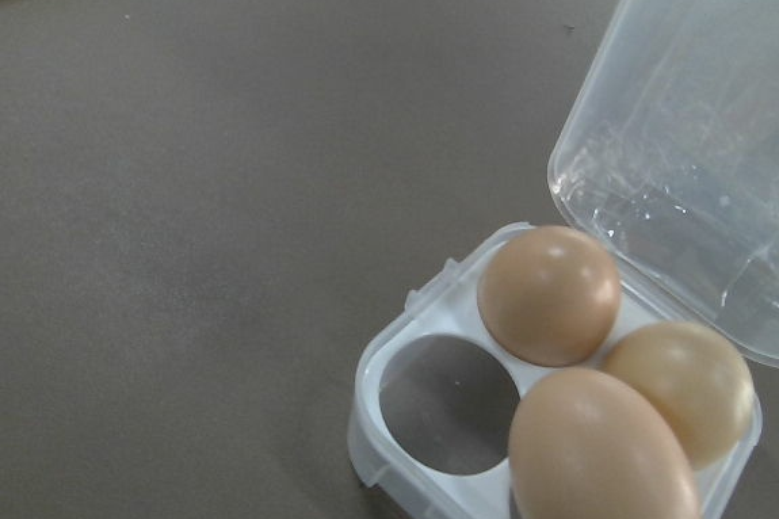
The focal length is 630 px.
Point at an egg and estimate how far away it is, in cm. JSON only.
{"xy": [549, 287], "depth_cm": 17.6}
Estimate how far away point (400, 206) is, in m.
0.258
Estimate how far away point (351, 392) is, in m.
0.206
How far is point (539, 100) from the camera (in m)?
0.323
